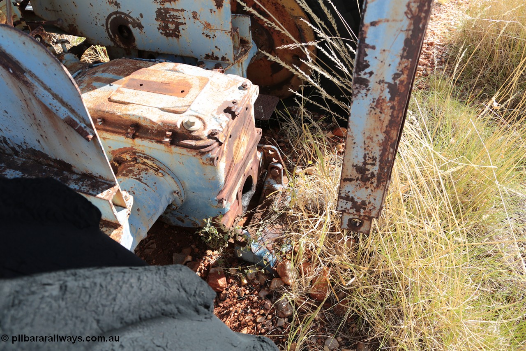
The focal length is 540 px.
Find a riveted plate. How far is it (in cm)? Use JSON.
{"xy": [160, 90], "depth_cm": 164.8}
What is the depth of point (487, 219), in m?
1.796
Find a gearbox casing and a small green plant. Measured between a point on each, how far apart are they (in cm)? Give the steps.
Gearbox casing: at (176, 135), depth ≈ 155.0 cm
Small green plant: at (216, 235), depth ≈ 178.1 cm
Gap across the image ≈ 32.7 cm
Depth gap = 178.1 - 155.0 = 23.1 cm
Total distance = √(gap across the image² + depth gap²) = √(32.7² + 23.1²) = 40.0 cm
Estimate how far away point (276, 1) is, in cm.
212.2
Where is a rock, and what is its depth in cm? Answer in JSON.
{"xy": [321, 286], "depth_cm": 171.1}
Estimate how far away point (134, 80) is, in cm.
169.2
